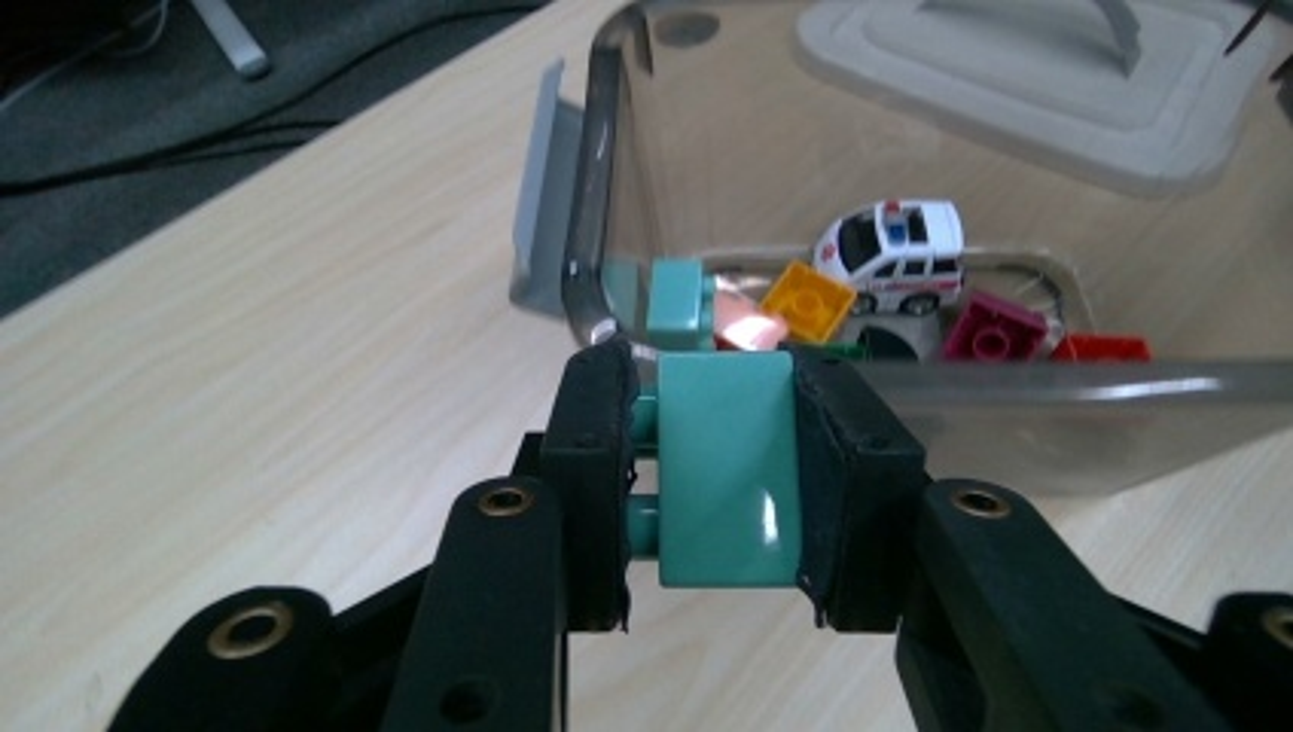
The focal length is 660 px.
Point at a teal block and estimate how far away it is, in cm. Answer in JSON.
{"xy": [724, 410], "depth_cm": 9.7}
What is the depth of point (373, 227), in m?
0.363
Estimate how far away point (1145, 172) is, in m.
0.329
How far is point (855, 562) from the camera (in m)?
0.078
